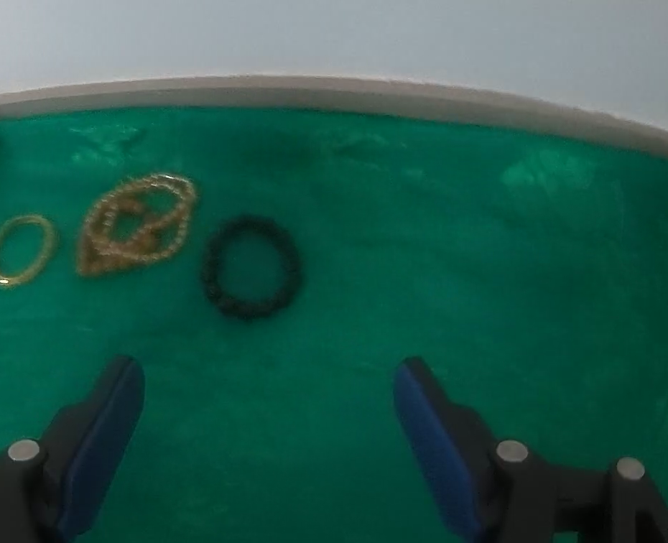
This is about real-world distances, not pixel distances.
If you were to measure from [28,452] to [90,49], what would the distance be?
0.343 metres

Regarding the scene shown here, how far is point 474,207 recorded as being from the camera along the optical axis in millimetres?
319

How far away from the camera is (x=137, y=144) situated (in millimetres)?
327

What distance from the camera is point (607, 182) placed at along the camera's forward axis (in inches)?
12.84

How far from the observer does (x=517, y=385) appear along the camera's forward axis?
0.263 metres

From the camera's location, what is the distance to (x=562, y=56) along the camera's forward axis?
283 millimetres

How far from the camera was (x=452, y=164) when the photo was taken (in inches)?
12.96

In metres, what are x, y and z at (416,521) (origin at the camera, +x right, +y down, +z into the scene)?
(0.052, 0.144, 0.224)

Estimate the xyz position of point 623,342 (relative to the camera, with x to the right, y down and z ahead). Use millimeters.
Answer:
(218, 56, 275)

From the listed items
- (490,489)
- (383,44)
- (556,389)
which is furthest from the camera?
(383,44)

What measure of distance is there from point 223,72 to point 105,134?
0.115m

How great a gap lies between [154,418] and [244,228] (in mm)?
144

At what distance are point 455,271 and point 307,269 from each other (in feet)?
0.334

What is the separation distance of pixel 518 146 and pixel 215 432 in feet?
1.010

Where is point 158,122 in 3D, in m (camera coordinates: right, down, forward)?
(-0.143, -0.123, 0.328)

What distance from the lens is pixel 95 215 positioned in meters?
0.300

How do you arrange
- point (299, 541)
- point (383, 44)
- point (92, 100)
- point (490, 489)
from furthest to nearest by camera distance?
point (92, 100), point (383, 44), point (299, 541), point (490, 489)

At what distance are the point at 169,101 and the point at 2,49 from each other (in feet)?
0.576

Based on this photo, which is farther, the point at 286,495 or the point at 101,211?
the point at 101,211

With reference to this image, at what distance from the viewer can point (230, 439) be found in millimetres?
243

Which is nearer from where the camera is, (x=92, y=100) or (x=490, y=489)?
(x=490, y=489)

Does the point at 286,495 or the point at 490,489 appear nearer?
the point at 490,489

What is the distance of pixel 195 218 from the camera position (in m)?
0.310
